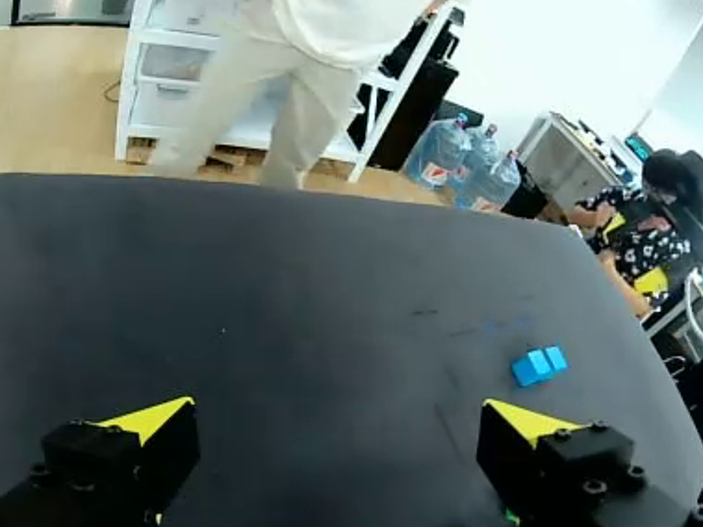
I need to know if point <535, 399> is closer than 900 millimetres to the camera. Reply YES or NO.
YES
is point <501, 26> further away than 4000 millimetres from cam
Reply YES or NO.
NO
Need depth of point <160, 370> from the camera. Measure in mm. No need to be exact.
255 millimetres
Which one is farther, camera-wise: point <581, 54> or point <564, 379>?
point <581, 54>
